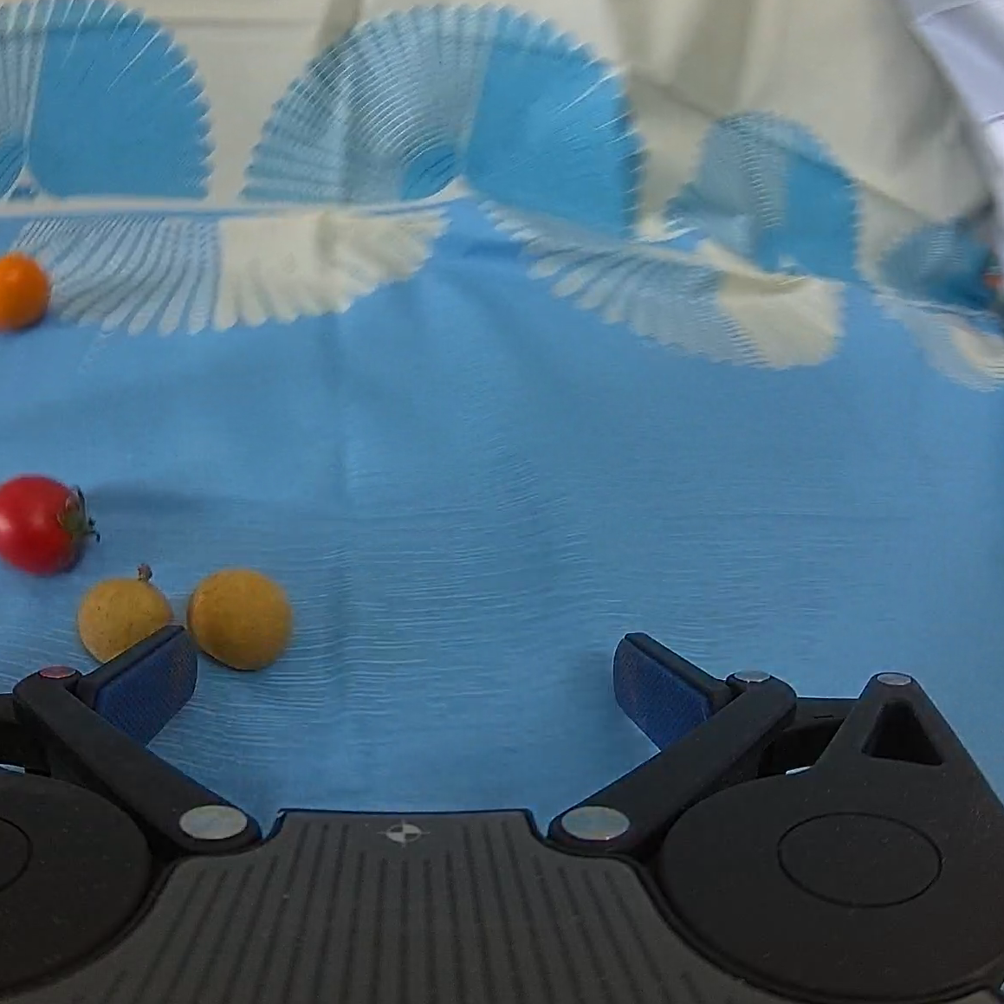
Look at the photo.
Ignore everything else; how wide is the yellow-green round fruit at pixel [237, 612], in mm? approx. 27 millimeters
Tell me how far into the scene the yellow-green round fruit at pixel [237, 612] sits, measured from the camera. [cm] approx. 15.5 centimeters
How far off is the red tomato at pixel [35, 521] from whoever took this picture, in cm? approx. 16.3 centimeters
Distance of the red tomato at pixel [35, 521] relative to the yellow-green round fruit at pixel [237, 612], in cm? approx. 6.8 centimeters
